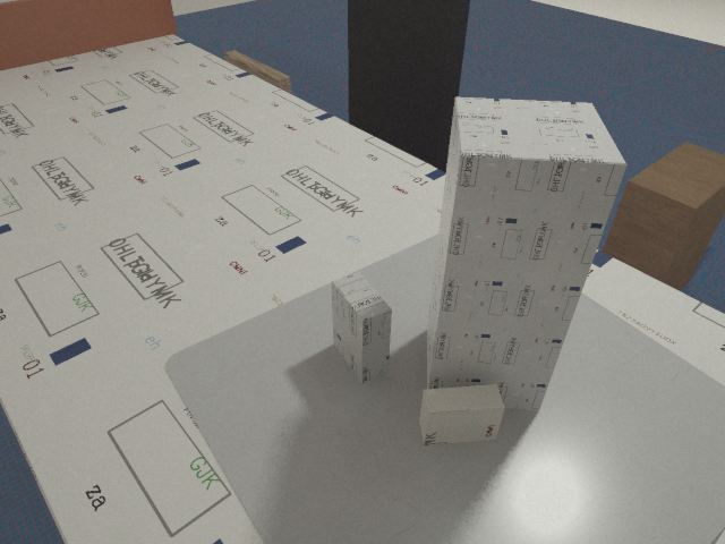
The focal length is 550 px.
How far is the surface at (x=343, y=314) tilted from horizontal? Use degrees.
90°
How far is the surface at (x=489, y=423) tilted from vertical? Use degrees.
0°
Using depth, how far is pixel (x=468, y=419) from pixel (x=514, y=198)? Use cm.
19 cm
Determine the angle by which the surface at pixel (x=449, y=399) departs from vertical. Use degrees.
90°
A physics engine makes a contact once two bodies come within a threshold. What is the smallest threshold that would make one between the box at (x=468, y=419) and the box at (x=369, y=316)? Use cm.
6 cm
